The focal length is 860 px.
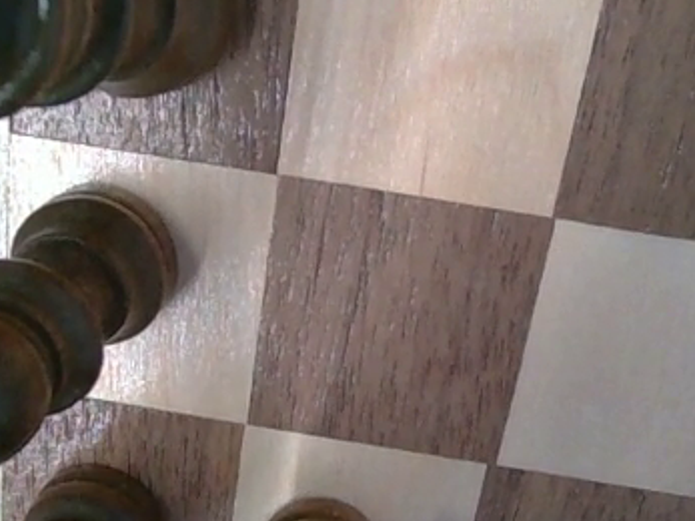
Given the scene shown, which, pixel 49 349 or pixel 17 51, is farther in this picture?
pixel 49 349

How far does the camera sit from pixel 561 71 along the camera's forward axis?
3.50 inches

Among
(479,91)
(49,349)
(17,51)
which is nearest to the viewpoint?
(17,51)

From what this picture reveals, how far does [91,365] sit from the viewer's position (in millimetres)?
75

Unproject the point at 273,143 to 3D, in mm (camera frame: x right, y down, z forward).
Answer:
(-8, -12, 93)

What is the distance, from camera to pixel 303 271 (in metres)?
0.097

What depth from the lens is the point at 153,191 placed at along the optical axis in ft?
0.311

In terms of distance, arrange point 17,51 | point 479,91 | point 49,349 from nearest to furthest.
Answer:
point 17,51, point 49,349, point 479,91

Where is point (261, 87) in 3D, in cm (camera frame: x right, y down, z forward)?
(-0.9, -1.8, 9.1)

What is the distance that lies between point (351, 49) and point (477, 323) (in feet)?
0.108

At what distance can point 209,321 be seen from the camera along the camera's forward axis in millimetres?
99

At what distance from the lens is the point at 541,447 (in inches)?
4.00

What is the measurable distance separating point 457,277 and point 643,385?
0.082 feet

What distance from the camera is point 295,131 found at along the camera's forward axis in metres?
0.092

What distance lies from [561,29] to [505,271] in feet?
0.084

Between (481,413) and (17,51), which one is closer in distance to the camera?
(17,51)

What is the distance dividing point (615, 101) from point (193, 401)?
5.8 centimetres

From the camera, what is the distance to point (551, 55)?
3.48 inches

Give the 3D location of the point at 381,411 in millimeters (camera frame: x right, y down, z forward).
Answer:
(4, 18, 101)

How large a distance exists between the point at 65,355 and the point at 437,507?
0.053 metres

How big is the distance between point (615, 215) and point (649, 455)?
30 millimetres

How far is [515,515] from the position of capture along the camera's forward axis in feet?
0.342

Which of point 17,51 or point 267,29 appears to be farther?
point 267,29
